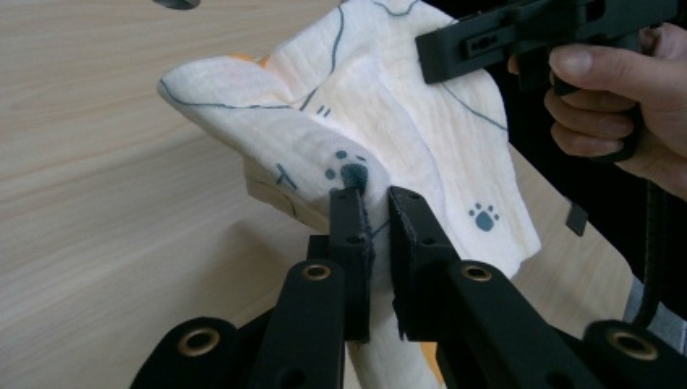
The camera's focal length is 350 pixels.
Prompt: What's the depth to the spot at x=274, y=271? Use a full sentence.
Response: By my estimate, the spot at x=274, y=271 is 232 millimeters from the camera.

Prompt: Estimate how far from the lens the cloth at x=381, y=146 is. Use a full sentence.
Response: Along the camera's viewing axis, the cloth at x=381, y=146 is 131 millimeters out.

Prompt: I'm wondering how far the spot at x=350, y=132 is from the cloth at x=381, y=146. Use a full sentence.
Response: Measured in 3D, the distance from the cloth at x=381, y=146 to the spot at x=350, y=132 is 13 millimeters.

Prompt: From this vantage point, how far off is the spot at x=637, y=354? Use a full sentence.
Response: The distance from the camera to the spot at x=637, y=354 is 52 millimeters.

Prompt: Let me check the distance from the spot at x=637, y=354 to the spot at x=65, y=169. Use a full sentence.
Response: The distance from the spot at x=637, y=354 to the spot at x=65, y=169 is 272 millimeters.

Prompt: In this picture, how far from the camera is the spot at x=67, y=195? Tell me briefly.
Response: The spot at x=67, y=195 is at a depth of 207 millimeters.

Prompt: Going by depth from the camera, is the spot at x=350, y=132 the nearer one relative to the spot at x=183, y=180? (yes/no)
Response: Yes.

Prompt: Give me the range from the camera to the spot at x=65, y=169. Use a full sentence.
Response: Along the camera's viewing axis, the spot at x=65, y=169 is 215 millimeters out.

